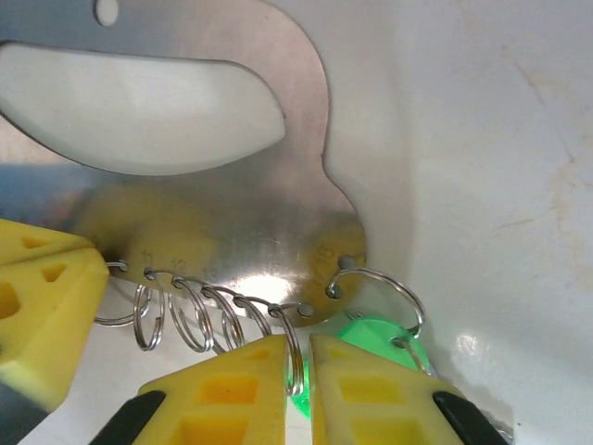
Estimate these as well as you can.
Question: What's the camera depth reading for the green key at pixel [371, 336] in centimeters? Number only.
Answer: 8.9

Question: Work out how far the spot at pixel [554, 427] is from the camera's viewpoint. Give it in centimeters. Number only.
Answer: 8.6

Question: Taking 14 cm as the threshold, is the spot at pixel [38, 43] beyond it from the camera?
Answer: no

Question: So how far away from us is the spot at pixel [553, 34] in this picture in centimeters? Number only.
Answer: 6.4

